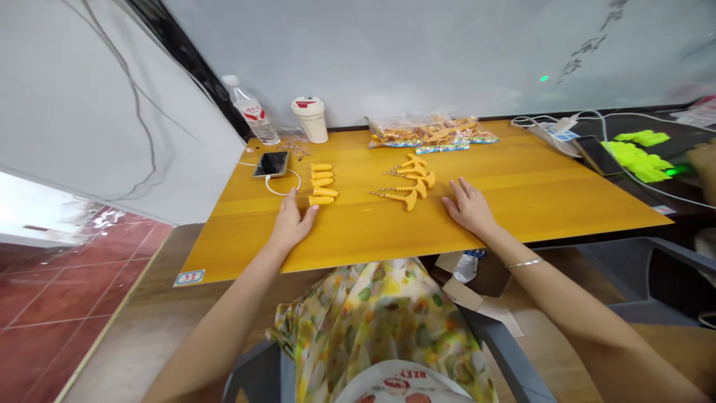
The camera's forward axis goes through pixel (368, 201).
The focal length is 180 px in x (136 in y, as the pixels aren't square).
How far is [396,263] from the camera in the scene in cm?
44.6

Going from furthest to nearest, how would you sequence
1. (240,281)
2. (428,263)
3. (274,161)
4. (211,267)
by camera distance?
(428,263) → (274,161) → (211,267) → (240,281)

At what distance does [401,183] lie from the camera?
1.486 ft

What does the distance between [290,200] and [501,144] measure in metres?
0.66

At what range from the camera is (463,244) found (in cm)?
36.1

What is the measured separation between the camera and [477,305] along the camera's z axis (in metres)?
0.72

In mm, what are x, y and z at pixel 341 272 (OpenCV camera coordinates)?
(-85, 294, 547)

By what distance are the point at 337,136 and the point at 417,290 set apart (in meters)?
0.66

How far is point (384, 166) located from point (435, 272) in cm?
82.1

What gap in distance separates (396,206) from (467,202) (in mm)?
144

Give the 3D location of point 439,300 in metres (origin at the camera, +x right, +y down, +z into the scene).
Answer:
(0.172, 0.323, 0.432)

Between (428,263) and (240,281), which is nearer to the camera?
(240,281)

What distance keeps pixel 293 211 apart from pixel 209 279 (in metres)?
0.22

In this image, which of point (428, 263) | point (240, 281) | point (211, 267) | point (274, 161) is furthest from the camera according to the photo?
point (428, 263)

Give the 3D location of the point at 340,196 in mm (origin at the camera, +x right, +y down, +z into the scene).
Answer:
(-68, -13, 432)

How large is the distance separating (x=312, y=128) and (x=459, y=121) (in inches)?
19.49

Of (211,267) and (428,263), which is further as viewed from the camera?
(428,263)

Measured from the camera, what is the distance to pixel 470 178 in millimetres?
463

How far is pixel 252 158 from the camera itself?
0.53 meters

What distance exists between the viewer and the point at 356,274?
45.4cm

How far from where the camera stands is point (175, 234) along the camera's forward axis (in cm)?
113.5

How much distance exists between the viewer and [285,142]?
0.59 meters
